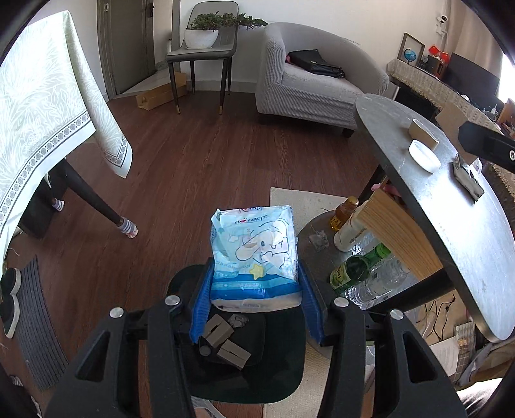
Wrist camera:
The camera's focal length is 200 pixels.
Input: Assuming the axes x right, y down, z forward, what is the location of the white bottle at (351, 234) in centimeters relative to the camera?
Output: [23.9, 5.3, 45.2]
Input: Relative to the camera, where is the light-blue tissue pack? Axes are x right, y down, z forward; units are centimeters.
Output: [-0.1, 1.8, 11.4]
